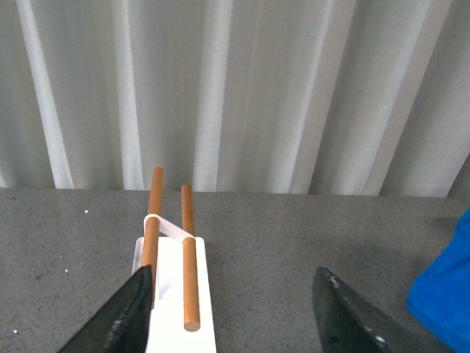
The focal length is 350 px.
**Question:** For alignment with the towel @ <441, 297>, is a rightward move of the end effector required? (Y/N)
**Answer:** Y

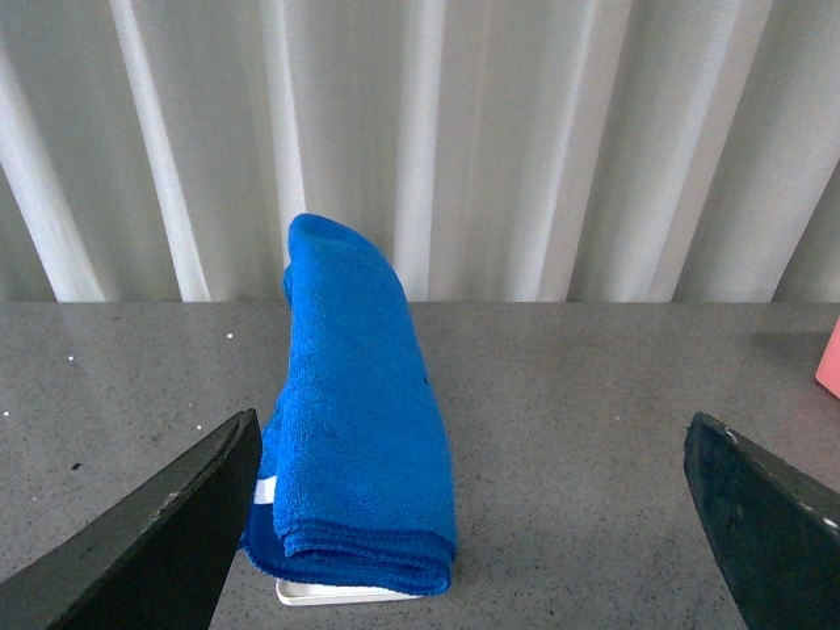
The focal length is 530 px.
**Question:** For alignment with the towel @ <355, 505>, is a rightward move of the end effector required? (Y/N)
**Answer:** N

